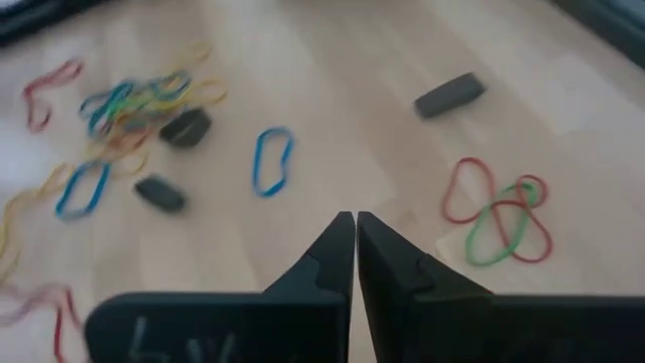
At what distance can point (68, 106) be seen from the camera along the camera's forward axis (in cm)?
40.5

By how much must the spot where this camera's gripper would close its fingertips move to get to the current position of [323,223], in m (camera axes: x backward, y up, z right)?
(-0.170, -0.018, -0.009)

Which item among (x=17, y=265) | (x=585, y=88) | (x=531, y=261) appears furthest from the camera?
(x=17, y=265)

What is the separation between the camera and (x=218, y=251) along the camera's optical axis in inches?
11.19

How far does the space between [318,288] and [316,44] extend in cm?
35.9

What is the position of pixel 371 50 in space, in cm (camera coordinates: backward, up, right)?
(-35.4, 14.0, 5.4)

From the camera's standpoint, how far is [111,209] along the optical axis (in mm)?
324

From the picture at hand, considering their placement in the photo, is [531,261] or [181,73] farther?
[181,73]

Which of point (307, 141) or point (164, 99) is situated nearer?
point (307, 141)

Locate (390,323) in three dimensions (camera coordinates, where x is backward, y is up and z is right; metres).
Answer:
(-0.073, -0.032, 0.015)

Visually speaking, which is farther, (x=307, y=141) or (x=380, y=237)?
(x=307, y=141)

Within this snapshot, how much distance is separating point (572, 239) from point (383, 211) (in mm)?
139

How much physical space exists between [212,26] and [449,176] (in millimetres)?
351

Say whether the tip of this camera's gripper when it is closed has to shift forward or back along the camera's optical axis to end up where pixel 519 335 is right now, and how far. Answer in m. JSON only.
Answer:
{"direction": "back", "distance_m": 0.074}

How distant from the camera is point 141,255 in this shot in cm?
29.6

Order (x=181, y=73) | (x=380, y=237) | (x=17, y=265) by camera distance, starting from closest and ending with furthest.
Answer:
(x=380, y=237)
(x=17, y=265)
(x=181, y=73)

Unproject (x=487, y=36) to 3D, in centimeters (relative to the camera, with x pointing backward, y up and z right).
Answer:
(-33.4, 14.7, 17.0)

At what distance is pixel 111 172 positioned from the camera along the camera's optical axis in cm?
34.5

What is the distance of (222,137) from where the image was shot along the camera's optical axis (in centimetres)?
33.9

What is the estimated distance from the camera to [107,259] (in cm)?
30.1

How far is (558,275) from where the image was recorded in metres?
0.230

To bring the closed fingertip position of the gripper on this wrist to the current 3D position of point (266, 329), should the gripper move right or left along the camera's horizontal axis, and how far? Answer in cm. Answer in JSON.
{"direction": "left", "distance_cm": 1.6}

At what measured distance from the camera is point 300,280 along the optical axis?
0.064 m

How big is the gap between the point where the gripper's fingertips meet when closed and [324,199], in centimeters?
17.9

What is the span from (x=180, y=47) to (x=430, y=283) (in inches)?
17.59

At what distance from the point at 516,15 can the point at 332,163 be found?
253 millimetres

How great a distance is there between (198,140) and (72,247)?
157 mm
